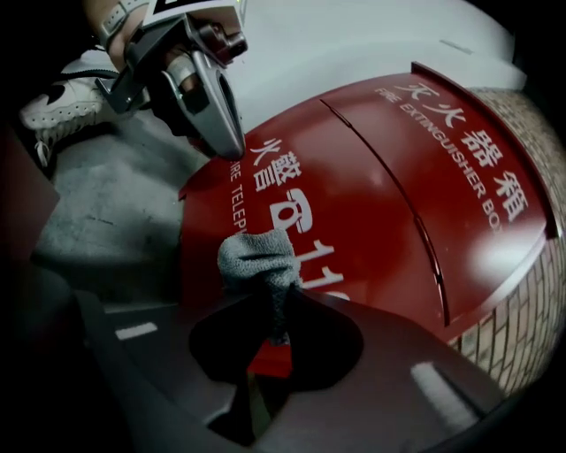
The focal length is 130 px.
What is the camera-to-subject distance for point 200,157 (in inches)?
15.03

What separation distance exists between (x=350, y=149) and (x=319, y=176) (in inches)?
1.74

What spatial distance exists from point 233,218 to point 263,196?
47 millimetres

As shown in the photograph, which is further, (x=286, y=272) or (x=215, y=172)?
(x=215, y=172)

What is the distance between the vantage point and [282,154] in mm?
155

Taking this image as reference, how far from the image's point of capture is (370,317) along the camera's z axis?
47mm

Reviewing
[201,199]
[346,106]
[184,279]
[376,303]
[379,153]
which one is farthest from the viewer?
[201,199]

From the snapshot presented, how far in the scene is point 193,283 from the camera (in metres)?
0.166

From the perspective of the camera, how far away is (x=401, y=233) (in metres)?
0.080

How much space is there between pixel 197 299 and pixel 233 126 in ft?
0.704

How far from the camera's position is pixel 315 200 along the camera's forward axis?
0.392ft

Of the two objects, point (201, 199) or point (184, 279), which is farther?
point (201, 199)

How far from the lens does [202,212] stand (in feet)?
0.655

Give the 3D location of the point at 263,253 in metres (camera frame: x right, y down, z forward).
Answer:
(-0.013, 0.025, 0.106)

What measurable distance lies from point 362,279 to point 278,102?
18.77 inches

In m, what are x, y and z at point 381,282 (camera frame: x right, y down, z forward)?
(0.072, 0.044, 0.078)

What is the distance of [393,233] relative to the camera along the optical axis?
8.3cm

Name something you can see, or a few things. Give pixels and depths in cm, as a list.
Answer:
- fire extinguisher box (390,186): 9.1 cm
- grey cloth (257,258): 10.5 cm
